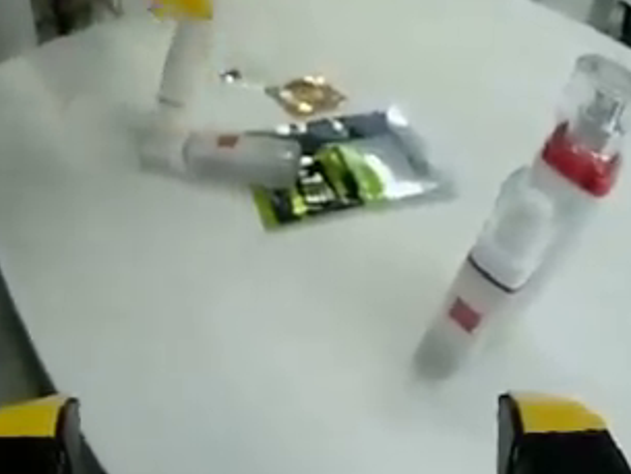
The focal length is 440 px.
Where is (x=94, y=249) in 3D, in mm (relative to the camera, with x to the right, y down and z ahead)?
(-148, 10, 269)

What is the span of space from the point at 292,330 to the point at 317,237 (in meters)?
0.07

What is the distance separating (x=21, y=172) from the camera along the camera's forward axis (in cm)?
31.4

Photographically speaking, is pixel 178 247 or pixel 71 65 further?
pixel 71 65

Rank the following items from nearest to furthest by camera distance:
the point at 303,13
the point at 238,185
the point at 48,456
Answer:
the point at 48,456, the point at 238,185, the point at 303,13

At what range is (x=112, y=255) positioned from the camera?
268 millimetres

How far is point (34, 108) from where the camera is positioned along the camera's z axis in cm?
38.2

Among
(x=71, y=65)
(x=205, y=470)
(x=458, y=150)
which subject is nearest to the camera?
(x=205, y=470)

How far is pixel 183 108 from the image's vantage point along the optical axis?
317mm

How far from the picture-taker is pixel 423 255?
29.3 cm

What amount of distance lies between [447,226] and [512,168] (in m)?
0.11

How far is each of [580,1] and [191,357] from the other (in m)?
2.42

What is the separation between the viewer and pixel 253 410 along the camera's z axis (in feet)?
0.69

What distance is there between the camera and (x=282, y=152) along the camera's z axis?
30.8 cm

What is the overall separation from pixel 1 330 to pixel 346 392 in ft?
0.70

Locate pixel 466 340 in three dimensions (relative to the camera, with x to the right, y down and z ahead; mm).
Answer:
(75, 52, 206)

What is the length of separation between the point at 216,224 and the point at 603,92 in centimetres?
24.5

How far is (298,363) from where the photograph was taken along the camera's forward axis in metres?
0.23

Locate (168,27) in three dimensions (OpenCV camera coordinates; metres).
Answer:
(-0.200, -0.287, 0.532)

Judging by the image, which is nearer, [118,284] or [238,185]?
[118,284]

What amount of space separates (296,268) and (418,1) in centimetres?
66.1

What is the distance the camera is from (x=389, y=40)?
54.8 cm

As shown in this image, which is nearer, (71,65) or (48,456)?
(48,456)
